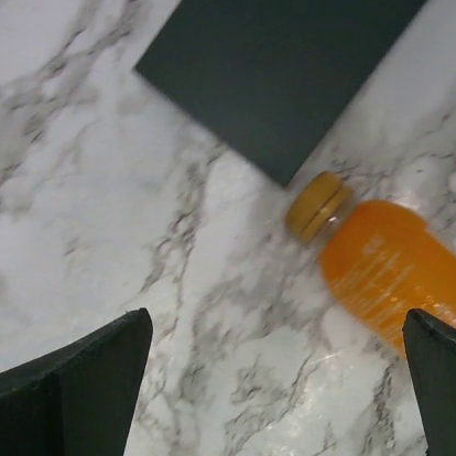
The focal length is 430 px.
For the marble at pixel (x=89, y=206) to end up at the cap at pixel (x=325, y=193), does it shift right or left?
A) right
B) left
A) right

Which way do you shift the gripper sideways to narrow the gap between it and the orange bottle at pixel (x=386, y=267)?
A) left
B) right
B) right

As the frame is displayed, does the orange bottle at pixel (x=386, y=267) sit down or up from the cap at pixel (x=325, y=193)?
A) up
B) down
B) down

